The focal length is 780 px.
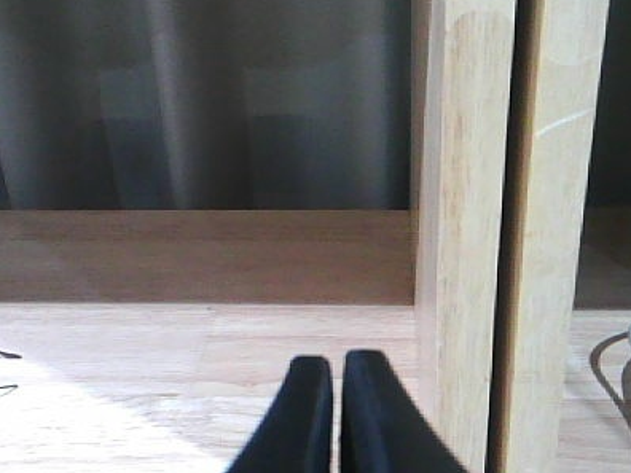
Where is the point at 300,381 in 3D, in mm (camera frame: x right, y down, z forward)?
(-2, 19, 105)

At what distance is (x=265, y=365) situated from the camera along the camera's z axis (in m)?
0.408

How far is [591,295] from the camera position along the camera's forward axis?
454 millimetres

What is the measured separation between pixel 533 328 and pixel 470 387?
2.8 cm

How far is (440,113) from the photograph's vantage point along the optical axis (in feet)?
0.715

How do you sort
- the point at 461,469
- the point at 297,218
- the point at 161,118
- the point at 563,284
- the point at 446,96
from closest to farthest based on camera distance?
the point at 461,469 → the point at 446,96 → the point at 563,284 → the point at 297,218 → the point at 161,118

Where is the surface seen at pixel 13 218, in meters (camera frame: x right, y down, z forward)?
(-0.219, -0.013, 0.583)

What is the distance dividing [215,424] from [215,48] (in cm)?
32.4

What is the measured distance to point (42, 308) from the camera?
0.469 meters

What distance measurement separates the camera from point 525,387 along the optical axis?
0.259 meters

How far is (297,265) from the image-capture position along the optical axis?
0.501 meters

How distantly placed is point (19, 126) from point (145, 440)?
0.353 meters

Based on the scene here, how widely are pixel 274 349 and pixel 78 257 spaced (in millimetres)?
176

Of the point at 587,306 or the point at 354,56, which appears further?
the point at 354,56

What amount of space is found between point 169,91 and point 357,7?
0.520ft

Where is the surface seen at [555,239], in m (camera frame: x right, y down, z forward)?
(0.072, 0.001, 0.234)

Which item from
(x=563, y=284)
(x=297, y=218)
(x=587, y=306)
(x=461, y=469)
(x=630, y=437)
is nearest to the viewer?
(x=461, y=469)

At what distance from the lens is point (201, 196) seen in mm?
641

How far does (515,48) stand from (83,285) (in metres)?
0.346

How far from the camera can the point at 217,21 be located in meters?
0.588

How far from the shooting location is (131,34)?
60.2 centimetres

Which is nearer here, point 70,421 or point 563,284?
point 563,284

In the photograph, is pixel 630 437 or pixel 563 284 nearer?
pixel 563 284
